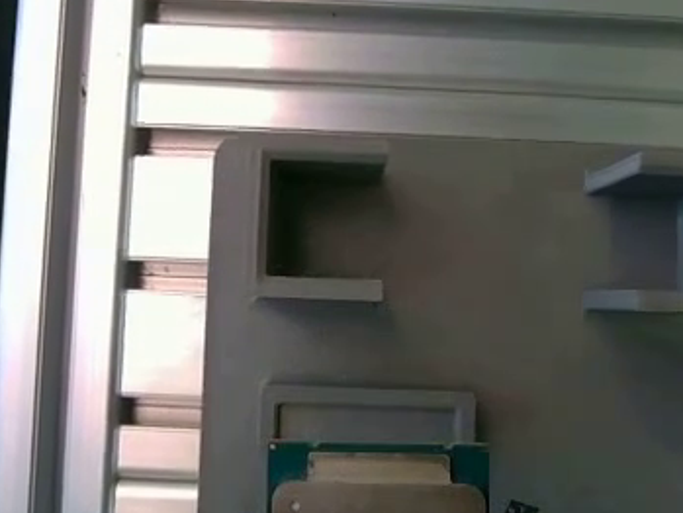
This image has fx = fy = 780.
**Question:** Length of the straight line joining pixel (462,6) and pixel (378,465), in millimetres?
**Answer:** 142 millimeters.

**Question:** In this picture, how far from the camera is pixel (501,126), in millimetres?
**Answer:** 233 millimeters.

**Question:** is pixel (455,306) nearer to camera compared to pixel (378,465)
Answer yes or no.
**Answer:** No.

